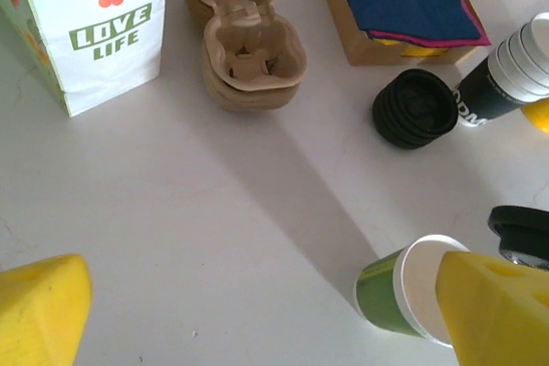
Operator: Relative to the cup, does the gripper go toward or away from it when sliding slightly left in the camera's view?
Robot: away from
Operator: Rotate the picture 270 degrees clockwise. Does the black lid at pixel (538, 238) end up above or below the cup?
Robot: above
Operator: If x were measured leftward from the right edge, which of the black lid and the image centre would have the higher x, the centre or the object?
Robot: the centre
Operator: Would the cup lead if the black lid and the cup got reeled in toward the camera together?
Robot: no
